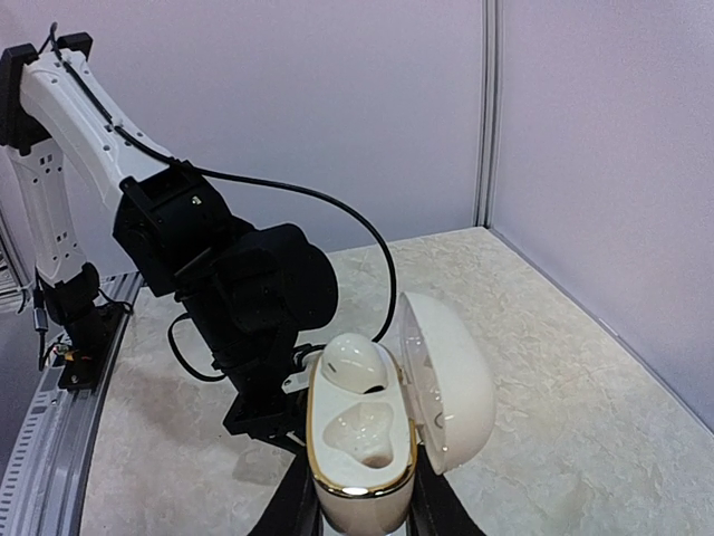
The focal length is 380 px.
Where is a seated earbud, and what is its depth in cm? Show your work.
Position in the image: (353, 365)
Endpoints: (321, 364), (384, 364)
Size in the image = 384 - 321 = 63 px
Physical size ≈ 1.5 cm
Depth = focal length * physical size / size in the image = 380 * 1.5 / 63 = 9.0 cm
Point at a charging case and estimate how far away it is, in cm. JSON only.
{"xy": [437, 396], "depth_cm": 6.9}
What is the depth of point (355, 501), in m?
0.06
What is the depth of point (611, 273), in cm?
48.3
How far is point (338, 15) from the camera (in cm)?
55.6
